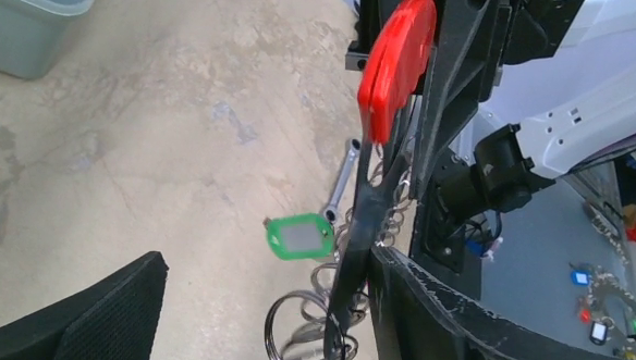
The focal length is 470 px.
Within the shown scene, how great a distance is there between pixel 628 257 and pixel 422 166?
1.039 metres

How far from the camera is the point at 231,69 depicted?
0.521m

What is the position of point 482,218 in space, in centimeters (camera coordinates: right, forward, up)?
(23.2, 67.6, -5.4)

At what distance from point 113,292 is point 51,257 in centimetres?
27.7

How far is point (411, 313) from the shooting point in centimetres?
10.1

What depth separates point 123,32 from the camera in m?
0.450

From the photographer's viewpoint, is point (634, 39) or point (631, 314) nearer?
point (634, 39)

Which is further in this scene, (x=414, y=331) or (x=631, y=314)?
(x=631, y=314)

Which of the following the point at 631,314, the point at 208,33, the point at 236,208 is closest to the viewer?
the point at 236,208

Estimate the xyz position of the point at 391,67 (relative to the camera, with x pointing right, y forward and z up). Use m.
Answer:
(0.019, 0.123, 0.029)

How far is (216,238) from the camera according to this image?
42.1 cm

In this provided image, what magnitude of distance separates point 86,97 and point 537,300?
0.662m

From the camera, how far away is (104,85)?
0.413 metres

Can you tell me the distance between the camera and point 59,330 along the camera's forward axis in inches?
3.07

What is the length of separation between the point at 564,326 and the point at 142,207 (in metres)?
0.655

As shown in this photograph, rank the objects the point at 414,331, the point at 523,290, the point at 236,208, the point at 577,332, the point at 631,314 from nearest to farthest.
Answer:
the point at 414,331 < the point at 236,208 < the point at 523,290 < the point at 577,332 < the point at 631,314

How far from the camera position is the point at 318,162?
54.7 cm

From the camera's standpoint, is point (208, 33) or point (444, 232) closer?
point (208, 33)

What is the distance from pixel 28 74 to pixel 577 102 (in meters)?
0.520

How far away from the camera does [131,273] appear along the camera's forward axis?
0.112 m

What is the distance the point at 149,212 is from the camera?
39.2cm

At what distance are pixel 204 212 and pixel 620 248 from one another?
93.2 centimetres

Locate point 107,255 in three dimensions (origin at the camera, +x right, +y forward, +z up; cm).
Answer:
(-16.3, 35.5, -5.8)
